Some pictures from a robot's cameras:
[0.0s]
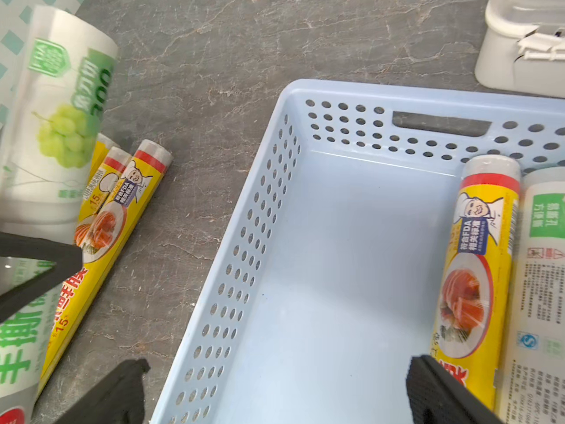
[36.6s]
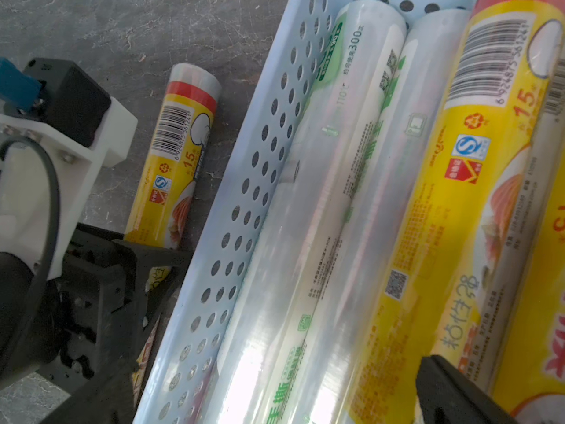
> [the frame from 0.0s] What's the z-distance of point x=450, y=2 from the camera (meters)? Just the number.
0.358
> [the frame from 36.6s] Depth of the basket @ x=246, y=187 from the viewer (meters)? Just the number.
0.166
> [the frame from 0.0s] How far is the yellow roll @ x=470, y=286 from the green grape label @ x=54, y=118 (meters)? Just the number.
0.278
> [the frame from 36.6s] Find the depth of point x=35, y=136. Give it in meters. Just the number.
0.131
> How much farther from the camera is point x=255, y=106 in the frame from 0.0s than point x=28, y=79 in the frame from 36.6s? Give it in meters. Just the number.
0.250
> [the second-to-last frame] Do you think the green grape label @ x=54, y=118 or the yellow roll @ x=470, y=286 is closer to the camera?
green grape label
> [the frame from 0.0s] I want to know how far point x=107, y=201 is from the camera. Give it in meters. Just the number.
0.331
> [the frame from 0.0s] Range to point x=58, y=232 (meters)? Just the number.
0.171
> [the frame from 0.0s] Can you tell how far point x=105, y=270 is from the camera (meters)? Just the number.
0.324
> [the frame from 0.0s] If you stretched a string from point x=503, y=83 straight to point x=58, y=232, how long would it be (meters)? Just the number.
0.379
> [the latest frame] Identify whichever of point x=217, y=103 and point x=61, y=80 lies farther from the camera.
point x=217, y=103
